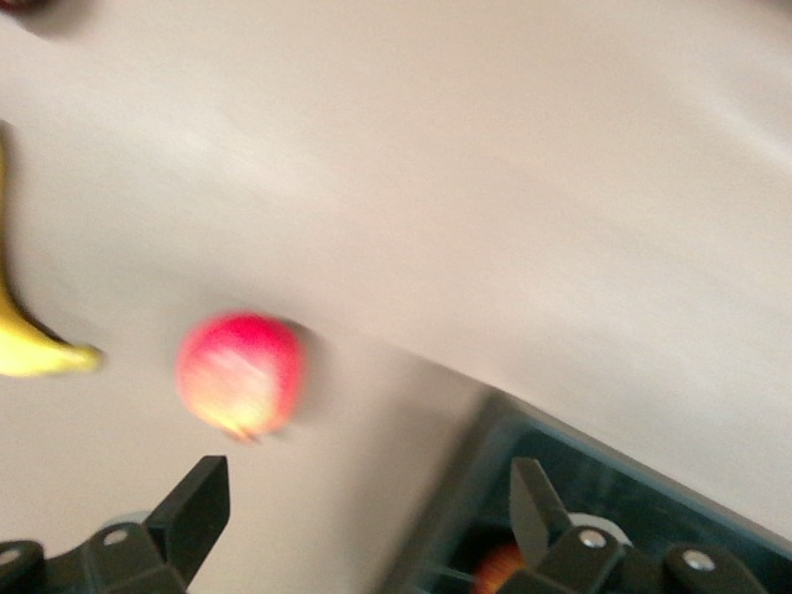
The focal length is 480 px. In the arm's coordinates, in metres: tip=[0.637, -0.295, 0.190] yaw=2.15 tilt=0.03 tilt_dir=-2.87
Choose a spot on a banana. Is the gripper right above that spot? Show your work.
Banana: pixel (31, 353)
Where the gripper would land: (384, 369)
Error right in the image ≈ -0.252 m
Error up in the image ≈ 0.020 m
Image right, in the arm's axes = (cos(yaw), sin(yaw)) = (cos(2.15), sin(2.15)) = (-0.547, 0.837)
Image up, in the arm's axes = (-sin(yaw), cos(yaw)) = (-0.837, -0.547)
Move = error right · image right + error up · image up = -0.252 · (-0.547, 0.837) + 0.020 · (-0.837, -0.547) = (0.121, -0.222) m
Target = tip + move = (0.637, -0.295) + (0.121, -0.222) = (0.758, -0.517) m
Distance to move = √(0.121² + (-0.222)²) = 0.253 m
Lined up (within 0.02 m)? 0.253 ≥ 0.02, so no
